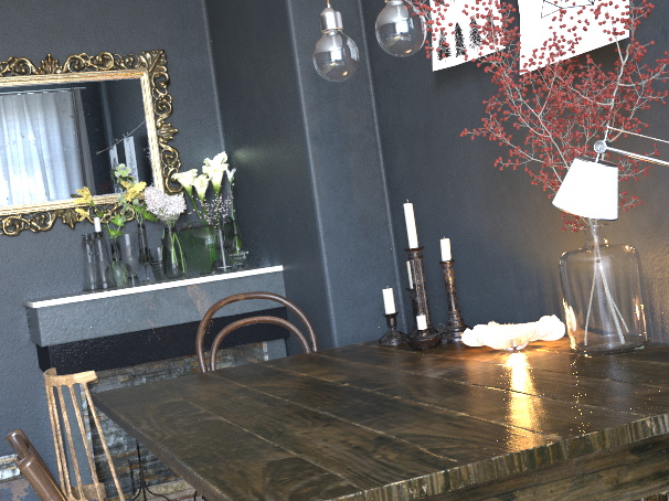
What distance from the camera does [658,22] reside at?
2232mm

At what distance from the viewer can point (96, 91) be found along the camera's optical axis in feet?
14.5

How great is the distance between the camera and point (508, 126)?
9.47 ft

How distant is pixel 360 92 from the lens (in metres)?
3.72

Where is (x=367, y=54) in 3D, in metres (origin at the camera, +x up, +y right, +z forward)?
(0.75, 0.12, 3.73)

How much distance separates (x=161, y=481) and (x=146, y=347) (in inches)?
33.6

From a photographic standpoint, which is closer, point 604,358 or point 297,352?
point 604,358

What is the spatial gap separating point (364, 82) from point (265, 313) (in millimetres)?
1056

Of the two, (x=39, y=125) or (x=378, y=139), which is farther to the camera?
(x=39, y=125)

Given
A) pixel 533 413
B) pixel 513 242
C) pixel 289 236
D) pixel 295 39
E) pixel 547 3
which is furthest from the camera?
pixel 289 236

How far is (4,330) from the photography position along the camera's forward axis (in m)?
4.28

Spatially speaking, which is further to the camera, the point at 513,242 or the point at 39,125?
the point at 39,125

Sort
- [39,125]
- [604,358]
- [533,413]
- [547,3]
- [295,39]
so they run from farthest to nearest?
1. [39,125]
2. [295,39]
3. [547,3]
4. [604,358]
5. [533,413]

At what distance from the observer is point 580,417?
5.17 feet

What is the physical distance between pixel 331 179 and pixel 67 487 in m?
1.75

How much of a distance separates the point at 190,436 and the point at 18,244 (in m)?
2.67

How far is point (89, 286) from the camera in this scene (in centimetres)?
432

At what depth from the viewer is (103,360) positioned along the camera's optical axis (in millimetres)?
3845

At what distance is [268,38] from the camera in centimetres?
387

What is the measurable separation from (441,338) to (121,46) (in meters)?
2.50

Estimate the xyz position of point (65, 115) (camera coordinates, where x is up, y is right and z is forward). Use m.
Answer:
(0.60, -1.19, 4.37)

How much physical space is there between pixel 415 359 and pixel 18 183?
2.44 m

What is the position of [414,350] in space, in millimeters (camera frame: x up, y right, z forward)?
(-274, 220, 2694)
